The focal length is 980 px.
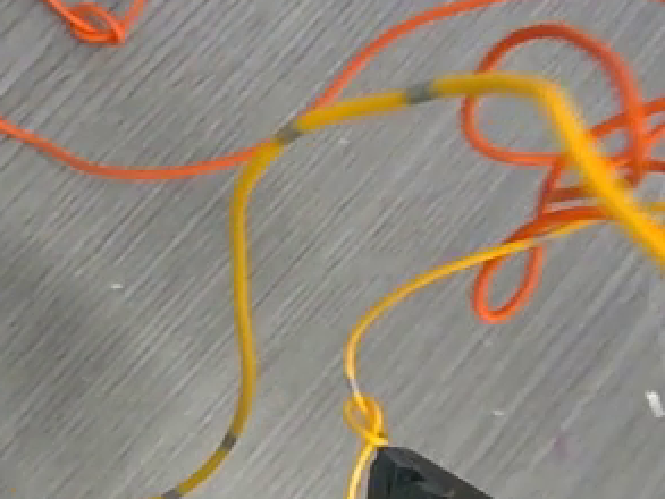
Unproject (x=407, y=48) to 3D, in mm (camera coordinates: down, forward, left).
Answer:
(-52, 269, -18)

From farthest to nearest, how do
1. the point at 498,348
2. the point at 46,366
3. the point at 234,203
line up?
the point at 498,348 → the point at 234,203 → the point at 46,366

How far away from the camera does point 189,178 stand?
237 mm

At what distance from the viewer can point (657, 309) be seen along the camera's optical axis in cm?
30.4

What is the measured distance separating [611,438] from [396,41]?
0.127 m

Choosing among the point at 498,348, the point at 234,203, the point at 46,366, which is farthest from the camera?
the point at 498,348

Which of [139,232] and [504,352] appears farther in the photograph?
[504,352]

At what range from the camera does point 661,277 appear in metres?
0.306

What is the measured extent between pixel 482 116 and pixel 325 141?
4.8cm

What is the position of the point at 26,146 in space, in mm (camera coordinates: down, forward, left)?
(-24, 218, 70)

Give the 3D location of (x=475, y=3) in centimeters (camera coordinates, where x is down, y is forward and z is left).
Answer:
(-6.5, 28.1, -3.6)

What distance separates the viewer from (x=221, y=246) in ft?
0.786

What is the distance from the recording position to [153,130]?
0.233 m

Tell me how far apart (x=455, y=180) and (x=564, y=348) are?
0.188 ft

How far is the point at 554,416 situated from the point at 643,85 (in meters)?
0.099

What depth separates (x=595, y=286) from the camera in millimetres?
294

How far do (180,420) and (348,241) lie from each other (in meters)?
0.064

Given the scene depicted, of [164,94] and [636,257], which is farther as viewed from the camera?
[636,257]

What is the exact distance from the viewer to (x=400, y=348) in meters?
0.262

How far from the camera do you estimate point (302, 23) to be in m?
0.255

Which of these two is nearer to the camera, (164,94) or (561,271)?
(164,94)

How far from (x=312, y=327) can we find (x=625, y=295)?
0.100 metres

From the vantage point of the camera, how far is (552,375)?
285 millimetres
